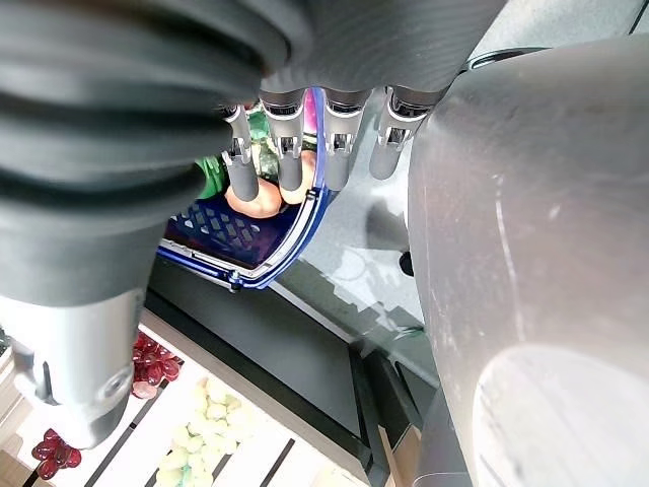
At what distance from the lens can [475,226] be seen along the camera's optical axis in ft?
0.24

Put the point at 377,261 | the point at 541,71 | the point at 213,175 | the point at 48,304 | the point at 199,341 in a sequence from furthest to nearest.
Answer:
the point at 377,261 → the point at 213,175 → the point at 199,341 → the point at 541,71 → the point at 48,304

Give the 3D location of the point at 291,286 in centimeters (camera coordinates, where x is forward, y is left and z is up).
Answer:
(85.3, 4.8, -7.1)

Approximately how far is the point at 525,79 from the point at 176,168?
76mm

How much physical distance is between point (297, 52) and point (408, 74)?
34mm

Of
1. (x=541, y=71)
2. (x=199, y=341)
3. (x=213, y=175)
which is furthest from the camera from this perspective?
(x=213, y=175)

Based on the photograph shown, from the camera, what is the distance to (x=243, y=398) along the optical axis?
0.41 m

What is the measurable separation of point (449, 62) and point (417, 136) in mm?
55

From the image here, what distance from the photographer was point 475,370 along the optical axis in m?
0.07

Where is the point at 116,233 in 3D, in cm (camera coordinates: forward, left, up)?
(4.8, 2.9, 0.4)

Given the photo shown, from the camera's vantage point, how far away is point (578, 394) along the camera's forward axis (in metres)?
0.05

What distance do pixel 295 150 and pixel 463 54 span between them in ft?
0.28

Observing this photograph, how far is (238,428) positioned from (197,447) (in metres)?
0.07

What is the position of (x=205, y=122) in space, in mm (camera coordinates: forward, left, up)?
(54, 17, 23)

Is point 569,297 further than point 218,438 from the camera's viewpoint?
No

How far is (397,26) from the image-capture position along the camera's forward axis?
6.7 centimetres

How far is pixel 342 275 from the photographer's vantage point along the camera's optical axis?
813mm

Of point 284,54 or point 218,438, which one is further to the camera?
point 218,438

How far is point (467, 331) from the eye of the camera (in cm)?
7.4

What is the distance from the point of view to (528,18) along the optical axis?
53.1cm

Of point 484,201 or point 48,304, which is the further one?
point 484,201

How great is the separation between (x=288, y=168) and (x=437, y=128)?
72mm

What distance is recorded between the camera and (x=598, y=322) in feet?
0.16
